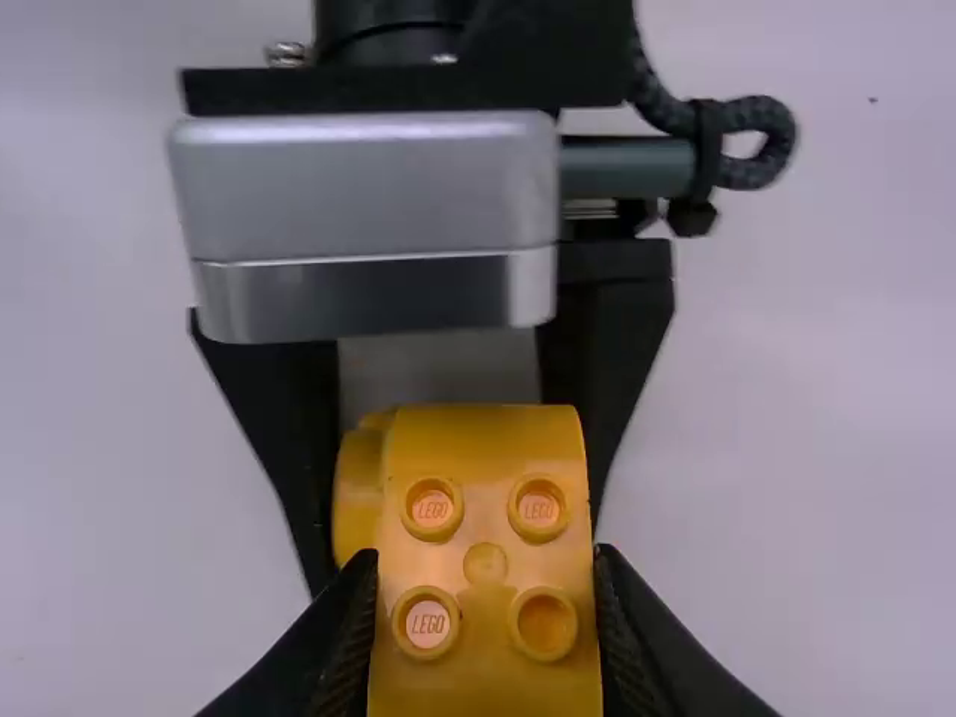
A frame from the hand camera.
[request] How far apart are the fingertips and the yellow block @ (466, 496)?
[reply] 0.6 inches
